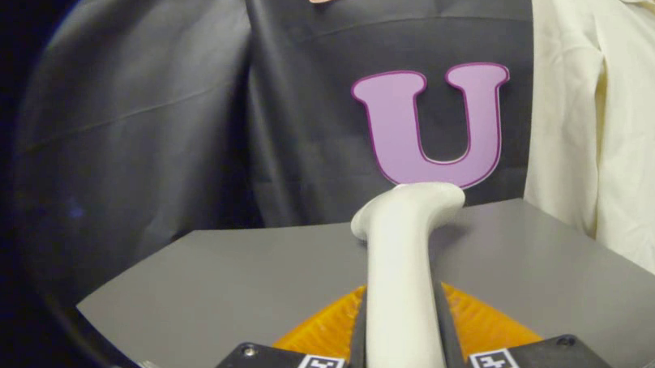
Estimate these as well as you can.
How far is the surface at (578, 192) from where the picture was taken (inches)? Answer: It's about 6.4 inches away.
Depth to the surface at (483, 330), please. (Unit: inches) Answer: 3.0 inches, roughly.
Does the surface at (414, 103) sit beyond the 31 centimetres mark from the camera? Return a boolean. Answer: True
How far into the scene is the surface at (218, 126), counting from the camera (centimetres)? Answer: The camera is 48.3 centimetres from the surface at (218, 126).
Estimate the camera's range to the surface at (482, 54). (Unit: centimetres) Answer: Somewhere near 41.7 centimetres.
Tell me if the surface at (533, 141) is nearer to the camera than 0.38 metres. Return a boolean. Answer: True
